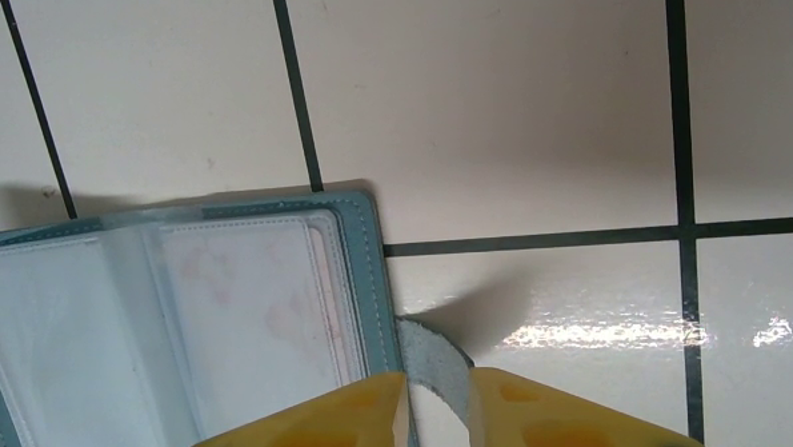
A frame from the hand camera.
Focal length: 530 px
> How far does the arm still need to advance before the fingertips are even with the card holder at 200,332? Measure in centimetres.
approx. 7 centimetres
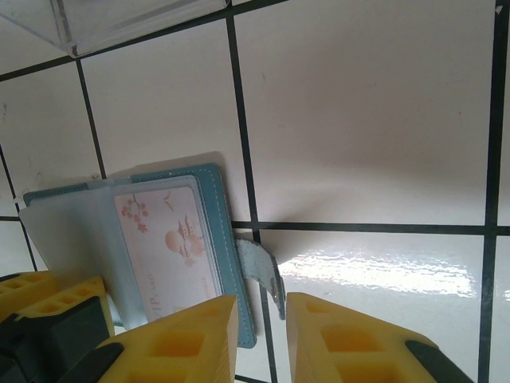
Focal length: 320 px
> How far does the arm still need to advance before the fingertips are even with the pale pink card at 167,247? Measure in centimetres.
approx. 8 centimetres
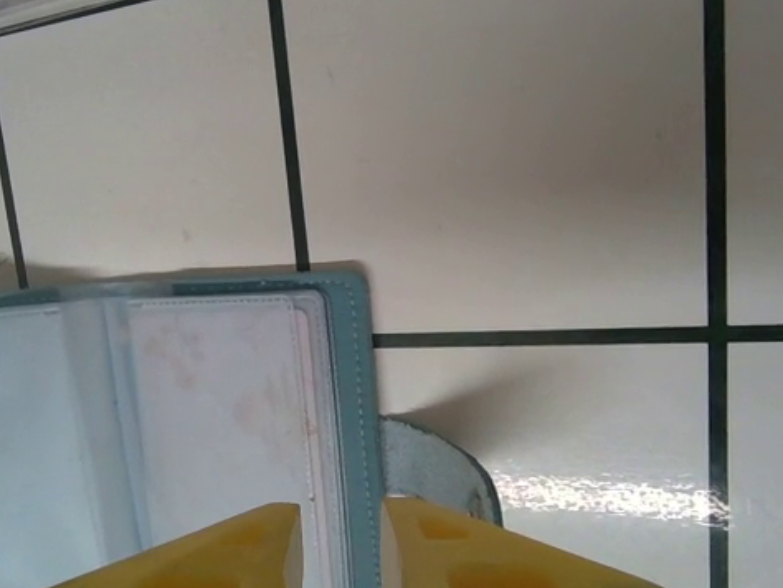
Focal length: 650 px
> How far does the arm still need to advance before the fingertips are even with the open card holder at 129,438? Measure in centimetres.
approx. 9 centimetres
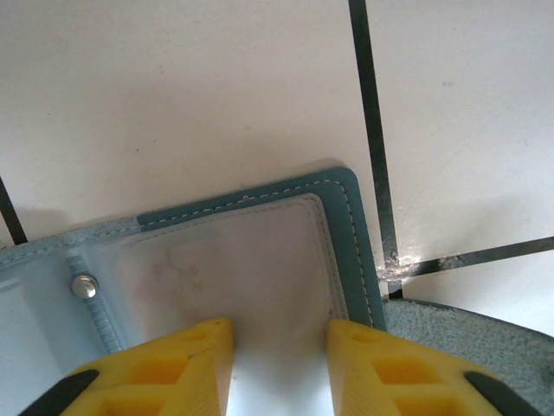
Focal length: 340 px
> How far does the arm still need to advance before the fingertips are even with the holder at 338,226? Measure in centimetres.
approx. 1 centimetre
